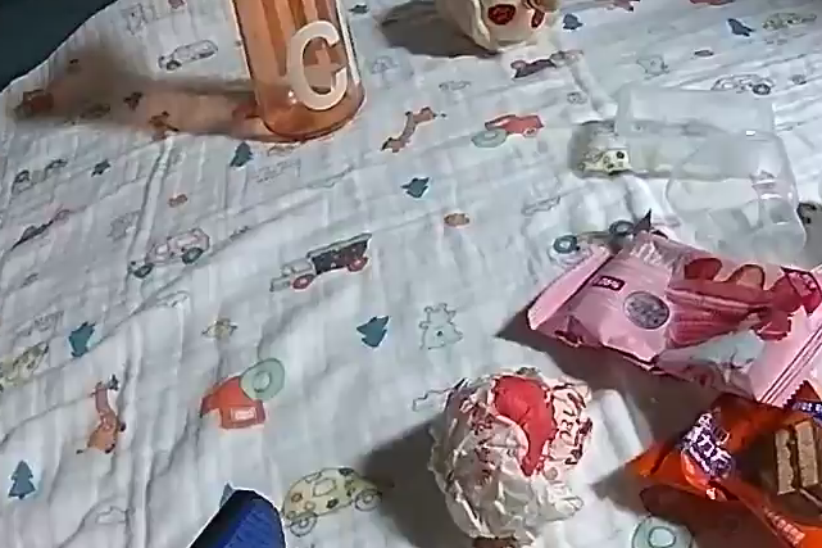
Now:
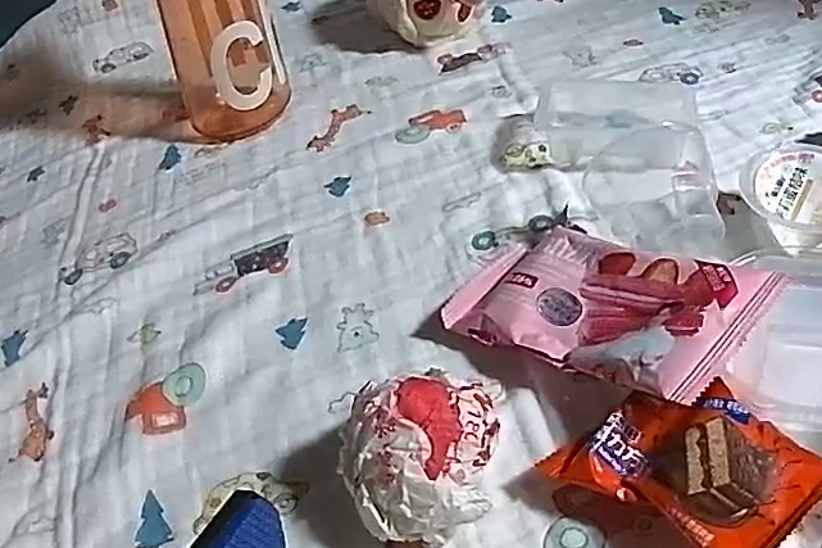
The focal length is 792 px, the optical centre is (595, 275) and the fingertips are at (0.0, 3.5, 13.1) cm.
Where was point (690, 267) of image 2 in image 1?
[775, 273]
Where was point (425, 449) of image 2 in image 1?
[522, 446]
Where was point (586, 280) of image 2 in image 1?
[672, 284]
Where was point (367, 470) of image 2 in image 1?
[462, 466]
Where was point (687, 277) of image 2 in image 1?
[773, 283]
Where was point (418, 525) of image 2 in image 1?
[511, 522]
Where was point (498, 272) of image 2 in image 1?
[582, 275]
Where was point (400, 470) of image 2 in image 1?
[497, 466]
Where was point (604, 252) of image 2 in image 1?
[690, 257]
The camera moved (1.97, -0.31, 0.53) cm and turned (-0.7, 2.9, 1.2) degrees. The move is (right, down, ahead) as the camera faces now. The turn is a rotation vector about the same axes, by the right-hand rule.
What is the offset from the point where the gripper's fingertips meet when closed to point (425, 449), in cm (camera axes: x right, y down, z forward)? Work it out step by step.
Same point in image 1: (522, 446)
Lens distortion: too large to triangulate
Depth by eye ≈ 25.4 cm
Right of the camera ≈ -5.7 cm
Down from the camera ≈ 5.8 cm
Offset = (right, down, depth) − fingertips = (-5.7, 5.8, 25.4) − (0.0, 3.5, 13.1) = (-5.7, 2.3, 12.3) cm
Would closing now pinch that exact spot? no
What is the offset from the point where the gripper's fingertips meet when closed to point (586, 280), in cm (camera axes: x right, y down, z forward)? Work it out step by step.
Same point in image 1: (672, 284)
Lens distortion: small
With the camera's turn undone = (672, 284) rotated by (0.7, -2.9, -1.2) degrees = (632, 273)
Shift in x = 632 − 586 = 46 px
Pixels from centre = 632 − 595 = 37 px
Depth = (focal length × move right − pixels from centre × move ahead) / shift = (792 × 1.97 − 37 × 0.53) / 46 = (1560.24 − 19.61) / 46 = 1540.63 / 46 = 33.5 cm
Right of the camera = (x − centre x) × depth / focal length = (586 − 595) × 33.5 / 792 = -0.4 cm
Down from the camera = (y − centre y) × depth / focal length = (280 − 275) × 33.5 / 792 = 0.2 cm
Offset = (right, down, depth) − fingertips = (-0.4, 0.2, 33.5) − (0.0, 3.5, 13.1) = (-0.4, -3.3, 20.4) cm
Would closing now pinch that exact spot? no
